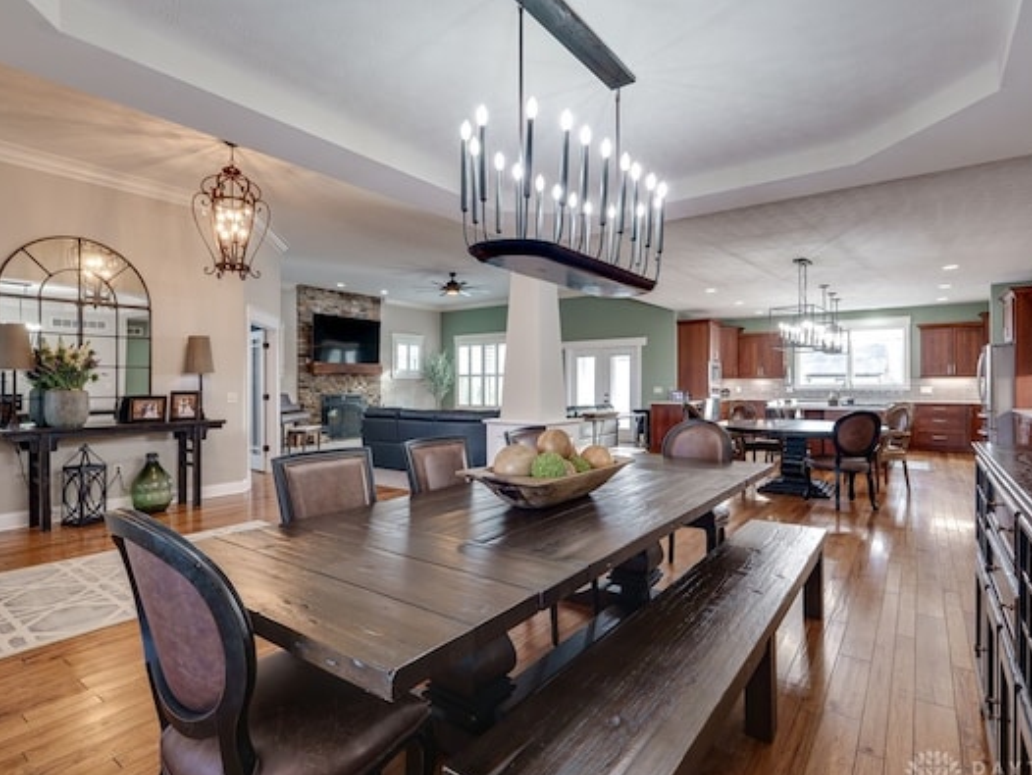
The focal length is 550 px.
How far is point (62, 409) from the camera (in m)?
4.355
